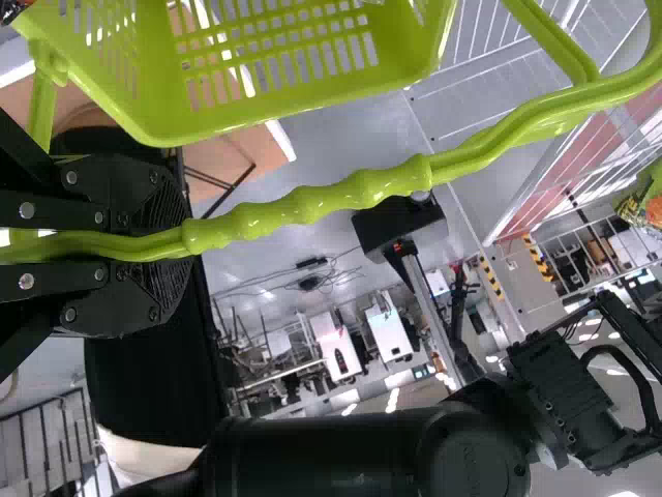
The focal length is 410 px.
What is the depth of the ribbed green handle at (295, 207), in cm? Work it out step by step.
Physical span ≈ 9.9 cm
Opposite edges: (182, 239), (430, 171)
Apparent span = √((430 - 182)² + (239 - 171)²) = 257 px
Distance = focal length · physical span / apparent span = 410 · 9.9 / 257 = 15.8 cm
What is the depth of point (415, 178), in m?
0.157
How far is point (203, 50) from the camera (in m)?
0.325
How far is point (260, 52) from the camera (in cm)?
32.6
